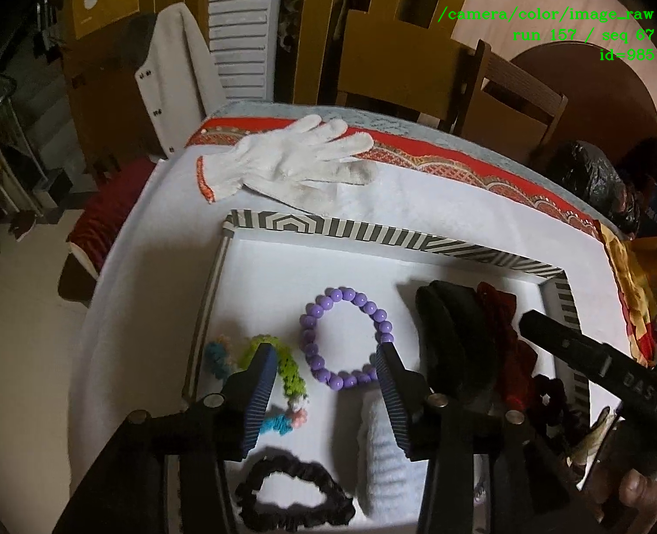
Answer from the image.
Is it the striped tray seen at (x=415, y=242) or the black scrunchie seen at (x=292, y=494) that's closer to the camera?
the black scrunchie

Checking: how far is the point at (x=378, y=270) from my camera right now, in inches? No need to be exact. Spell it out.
eight inches

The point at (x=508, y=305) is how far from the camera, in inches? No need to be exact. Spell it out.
eight inches

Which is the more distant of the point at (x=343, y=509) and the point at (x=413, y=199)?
the point at (x=413, y=199)

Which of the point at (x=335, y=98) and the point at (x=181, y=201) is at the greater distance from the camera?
the point at (x=335, y=98)

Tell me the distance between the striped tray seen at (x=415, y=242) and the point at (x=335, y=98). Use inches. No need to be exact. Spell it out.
twenty-nine inches

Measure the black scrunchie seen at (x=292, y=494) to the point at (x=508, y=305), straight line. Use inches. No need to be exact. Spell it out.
nine inches

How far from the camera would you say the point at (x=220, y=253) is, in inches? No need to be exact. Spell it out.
seven inches

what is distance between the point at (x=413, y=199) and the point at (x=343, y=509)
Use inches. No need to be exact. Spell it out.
eleven inches

